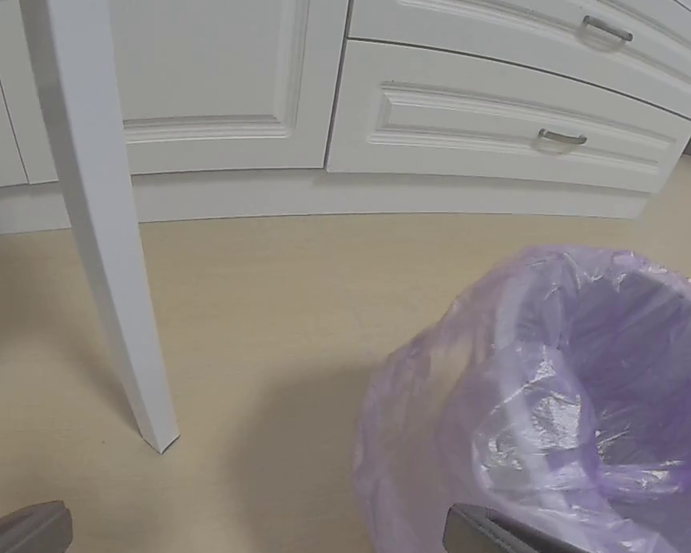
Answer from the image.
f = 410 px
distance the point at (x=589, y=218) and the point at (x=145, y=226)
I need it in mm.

about 862 millimeters

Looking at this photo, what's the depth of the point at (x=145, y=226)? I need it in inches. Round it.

about 22 inches

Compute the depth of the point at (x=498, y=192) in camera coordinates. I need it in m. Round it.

about 0.72 meters

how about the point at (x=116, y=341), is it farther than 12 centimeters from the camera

yes

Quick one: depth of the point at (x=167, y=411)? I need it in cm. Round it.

about 30 centimeters

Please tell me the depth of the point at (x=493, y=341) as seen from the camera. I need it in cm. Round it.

about 17 centimeters

